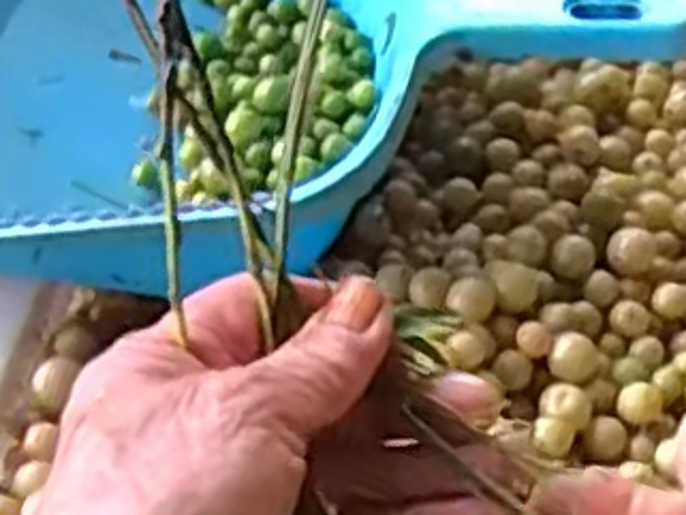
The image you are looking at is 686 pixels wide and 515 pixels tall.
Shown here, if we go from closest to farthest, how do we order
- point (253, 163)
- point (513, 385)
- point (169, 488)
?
point (169, 488), point (513, 385), point (253, 163)

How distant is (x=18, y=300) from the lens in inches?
18.82

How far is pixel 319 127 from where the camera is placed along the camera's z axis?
1.726ft

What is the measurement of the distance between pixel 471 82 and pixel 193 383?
1.173ft

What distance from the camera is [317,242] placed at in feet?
1.621

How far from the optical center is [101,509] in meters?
0.235

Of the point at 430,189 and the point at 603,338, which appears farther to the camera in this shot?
the point at 430,189

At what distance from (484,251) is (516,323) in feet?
0.130

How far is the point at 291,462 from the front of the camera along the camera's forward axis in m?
0.260

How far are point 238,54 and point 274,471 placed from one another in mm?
337

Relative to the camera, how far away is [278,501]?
0.256 meters

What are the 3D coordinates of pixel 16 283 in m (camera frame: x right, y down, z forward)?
(-0.123, 0.010, 0.479)

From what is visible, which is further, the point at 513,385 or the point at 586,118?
the point at 586,118

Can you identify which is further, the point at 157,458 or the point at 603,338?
the point at 603,338

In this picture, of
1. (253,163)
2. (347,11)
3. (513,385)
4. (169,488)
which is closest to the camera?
(169,488)

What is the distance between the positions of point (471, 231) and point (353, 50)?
4.21 inches

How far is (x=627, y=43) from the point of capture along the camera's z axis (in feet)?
1.569

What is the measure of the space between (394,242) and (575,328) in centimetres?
8.5

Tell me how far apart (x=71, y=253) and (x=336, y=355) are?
19.5 cm

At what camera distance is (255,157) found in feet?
1.707

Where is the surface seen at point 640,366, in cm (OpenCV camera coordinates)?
(11.4, 4.2, 47.3)

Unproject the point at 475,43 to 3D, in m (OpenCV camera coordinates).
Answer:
(0.051, -0.082, 0.475)

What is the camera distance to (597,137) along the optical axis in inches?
21.20
